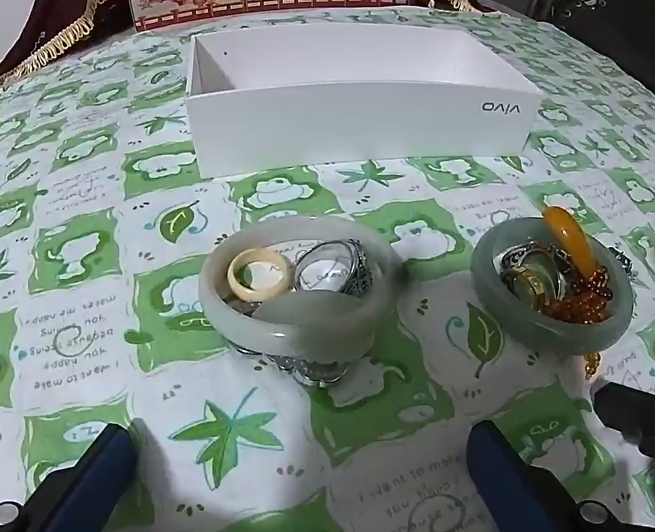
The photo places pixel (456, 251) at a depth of 16.2 centimeters.
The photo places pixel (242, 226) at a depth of 16.6 centimeters.
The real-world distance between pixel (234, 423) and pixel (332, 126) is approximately 13.8 centimeters.
